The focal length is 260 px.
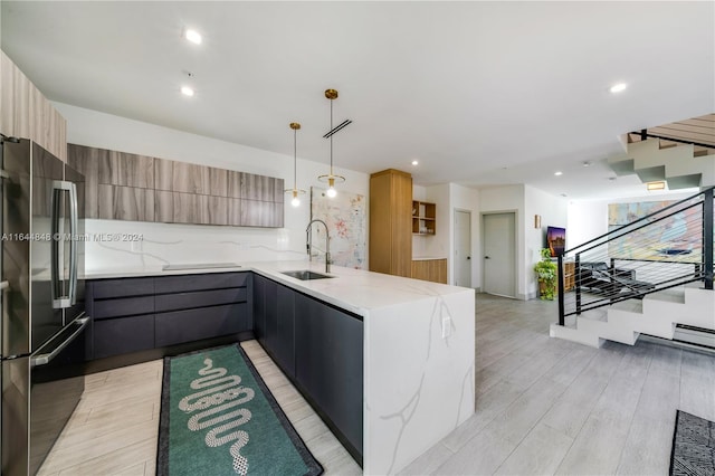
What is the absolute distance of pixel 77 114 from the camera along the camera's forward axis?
267 cm

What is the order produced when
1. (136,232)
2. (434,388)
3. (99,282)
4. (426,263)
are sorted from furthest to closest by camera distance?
(426,263) → (136,232) → (99,282) → (434,388)

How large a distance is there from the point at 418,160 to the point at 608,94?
2264 mm

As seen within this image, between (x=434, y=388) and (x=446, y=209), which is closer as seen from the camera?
(x=434, y=388)

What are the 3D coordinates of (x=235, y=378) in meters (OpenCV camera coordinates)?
(-1.08, 1.24, 2.26)

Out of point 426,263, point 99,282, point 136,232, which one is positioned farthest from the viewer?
point 426,263

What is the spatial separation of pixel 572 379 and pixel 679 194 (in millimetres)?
8264

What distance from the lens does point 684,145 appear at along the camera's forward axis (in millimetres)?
3375

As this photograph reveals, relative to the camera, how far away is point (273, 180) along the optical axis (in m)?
3.68

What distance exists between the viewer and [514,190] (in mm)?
5859

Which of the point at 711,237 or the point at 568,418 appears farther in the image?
the point at 711,237

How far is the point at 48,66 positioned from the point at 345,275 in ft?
9.60

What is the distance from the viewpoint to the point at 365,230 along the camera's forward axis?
495 cm

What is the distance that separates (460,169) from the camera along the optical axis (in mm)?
4680

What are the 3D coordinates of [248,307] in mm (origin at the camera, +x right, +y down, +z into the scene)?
(-1319, 845, 3104)

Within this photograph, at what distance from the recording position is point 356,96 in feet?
7.75

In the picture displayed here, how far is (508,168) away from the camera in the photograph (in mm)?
4574

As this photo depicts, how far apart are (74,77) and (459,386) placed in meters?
3.89

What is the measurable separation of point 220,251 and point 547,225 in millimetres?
7391

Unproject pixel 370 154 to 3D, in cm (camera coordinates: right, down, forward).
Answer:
(20, -128, 395)

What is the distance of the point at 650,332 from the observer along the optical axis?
109 inches

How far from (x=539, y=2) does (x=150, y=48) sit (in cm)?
251

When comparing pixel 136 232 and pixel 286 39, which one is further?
pixel 136 232
